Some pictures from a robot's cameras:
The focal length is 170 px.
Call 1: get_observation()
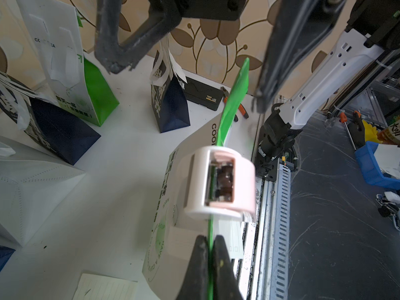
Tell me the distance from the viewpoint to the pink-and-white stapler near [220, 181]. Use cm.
9.3 cm.
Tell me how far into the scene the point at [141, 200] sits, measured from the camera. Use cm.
41.2 cm, roughly.
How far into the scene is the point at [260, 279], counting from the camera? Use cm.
Estimated at 35.4 cm.
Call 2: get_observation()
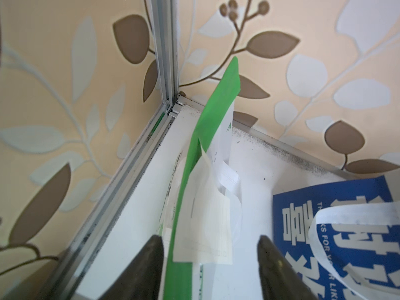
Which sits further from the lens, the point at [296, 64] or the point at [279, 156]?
The farther one is the point at [279, 156].
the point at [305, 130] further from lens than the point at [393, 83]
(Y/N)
Y.
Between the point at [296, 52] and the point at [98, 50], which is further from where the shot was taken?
The point at [296, 52] is further.
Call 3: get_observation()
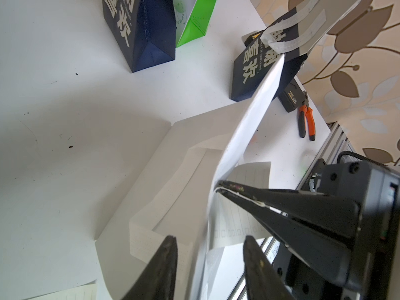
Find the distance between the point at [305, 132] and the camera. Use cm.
51.8 cm, roughly.
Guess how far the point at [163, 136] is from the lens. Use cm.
About 33.7 cm.
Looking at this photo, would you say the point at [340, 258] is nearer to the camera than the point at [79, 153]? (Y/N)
Y.
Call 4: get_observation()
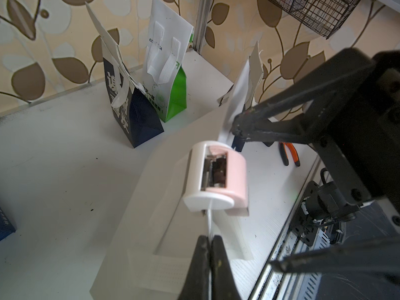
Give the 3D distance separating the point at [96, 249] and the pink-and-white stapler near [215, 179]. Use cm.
It comes to 36.7 cm.
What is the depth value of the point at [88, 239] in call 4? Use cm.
Close to 35.6 cm.
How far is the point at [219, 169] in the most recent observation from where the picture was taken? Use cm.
Estimated at 11.1 cm.
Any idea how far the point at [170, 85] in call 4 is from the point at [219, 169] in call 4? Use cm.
approx 38.9 cm
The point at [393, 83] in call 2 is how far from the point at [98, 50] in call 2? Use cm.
Around 43.5 cm, point to point.
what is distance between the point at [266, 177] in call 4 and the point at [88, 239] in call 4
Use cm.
Close to 47.4 cm.
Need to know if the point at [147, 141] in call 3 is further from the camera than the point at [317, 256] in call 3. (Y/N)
Y.
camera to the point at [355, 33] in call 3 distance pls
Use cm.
Its depth is about 46.9 cm.
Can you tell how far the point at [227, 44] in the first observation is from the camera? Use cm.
Roughly 64.3 cm.
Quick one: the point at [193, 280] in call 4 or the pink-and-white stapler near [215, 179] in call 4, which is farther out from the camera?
The pink-and-white stapler near [215, 179] in call 4 is more distant.
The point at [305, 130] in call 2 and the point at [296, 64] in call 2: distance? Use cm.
That's roughly 16.6 cm.
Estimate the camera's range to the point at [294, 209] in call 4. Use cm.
Estimated at 48.1 cm.
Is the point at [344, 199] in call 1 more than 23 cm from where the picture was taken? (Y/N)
Y.
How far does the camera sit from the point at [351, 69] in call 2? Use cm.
Somewhere near 25.3 cm.
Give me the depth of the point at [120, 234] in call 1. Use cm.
About 37.1 cm.
